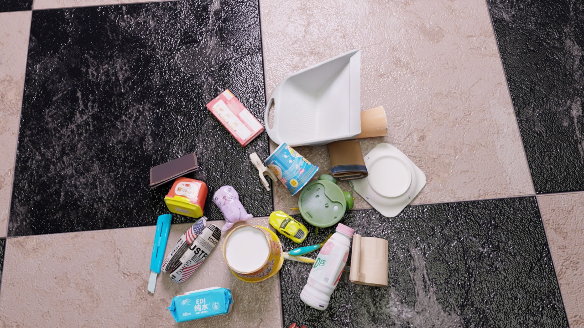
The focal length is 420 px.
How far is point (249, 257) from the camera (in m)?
0.913
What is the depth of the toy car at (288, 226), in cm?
102.9
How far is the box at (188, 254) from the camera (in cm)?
100.6
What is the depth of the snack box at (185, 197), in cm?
103.0
